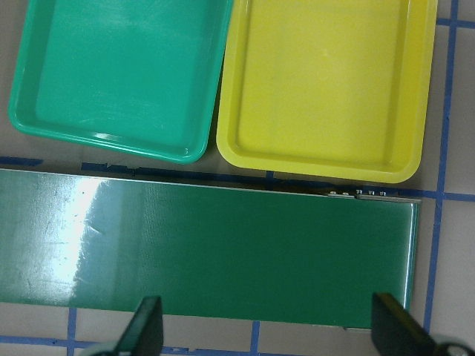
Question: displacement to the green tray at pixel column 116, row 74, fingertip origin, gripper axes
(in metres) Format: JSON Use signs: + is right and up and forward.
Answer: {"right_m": -0.172, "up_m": 0.159, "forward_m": 0.307}

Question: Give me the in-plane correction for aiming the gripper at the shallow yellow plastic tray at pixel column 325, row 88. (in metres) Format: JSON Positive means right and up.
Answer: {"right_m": 0.102, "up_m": 0.143}

